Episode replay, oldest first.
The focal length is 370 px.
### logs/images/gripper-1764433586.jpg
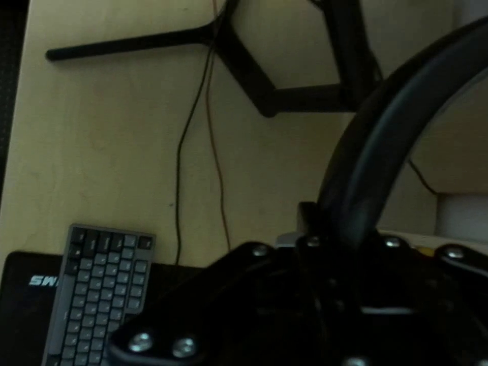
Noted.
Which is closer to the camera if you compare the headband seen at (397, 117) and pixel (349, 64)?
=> the headband seen at (397, 117)
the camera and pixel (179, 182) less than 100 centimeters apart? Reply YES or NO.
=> YES
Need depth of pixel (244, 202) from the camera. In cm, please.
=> 70.2 centimeters
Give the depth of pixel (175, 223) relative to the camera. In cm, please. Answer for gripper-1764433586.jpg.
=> 66.1 centimeters
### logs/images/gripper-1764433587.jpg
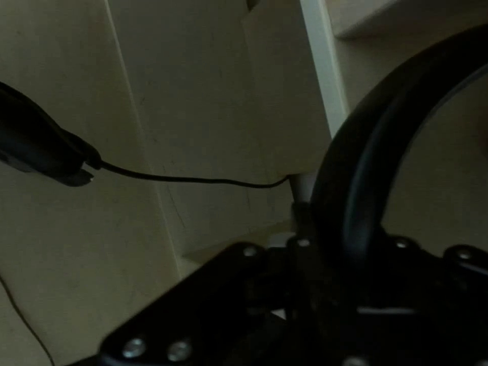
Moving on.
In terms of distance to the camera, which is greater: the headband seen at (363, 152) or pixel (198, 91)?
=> pixel (198, 91)
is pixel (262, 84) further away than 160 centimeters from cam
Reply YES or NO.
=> NO
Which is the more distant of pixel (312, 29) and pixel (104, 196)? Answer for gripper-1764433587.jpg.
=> pixel (104, 196)
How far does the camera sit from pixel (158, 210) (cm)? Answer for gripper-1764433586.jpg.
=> 65.3 centimeters
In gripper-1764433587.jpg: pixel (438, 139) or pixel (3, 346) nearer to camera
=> pixel (438, 139)
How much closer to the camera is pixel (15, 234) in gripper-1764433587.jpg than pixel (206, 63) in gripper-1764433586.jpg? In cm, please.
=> 12.5 centimeters
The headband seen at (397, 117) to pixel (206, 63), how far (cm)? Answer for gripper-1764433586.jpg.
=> 60.5 centimeters
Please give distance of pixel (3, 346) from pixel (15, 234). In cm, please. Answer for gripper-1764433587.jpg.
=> 15.6 centimeters
